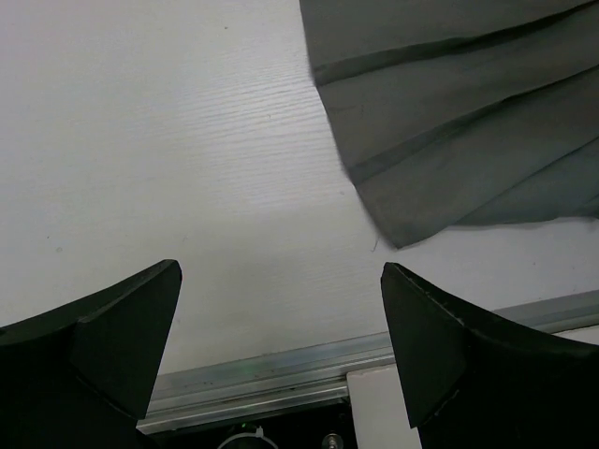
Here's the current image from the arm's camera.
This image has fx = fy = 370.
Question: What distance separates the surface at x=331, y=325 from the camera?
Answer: roughly 13.1 inches

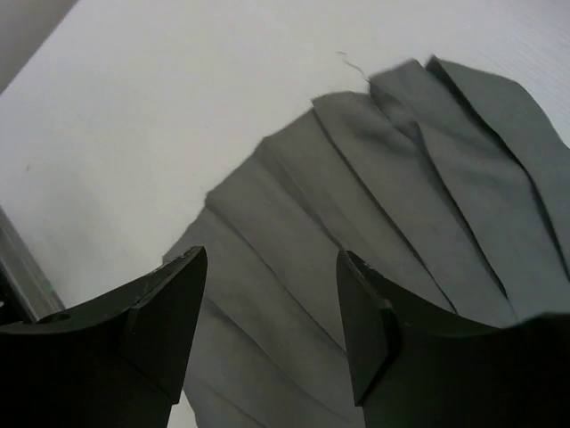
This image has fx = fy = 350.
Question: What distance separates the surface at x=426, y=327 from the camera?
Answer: roughly 2.7 inches

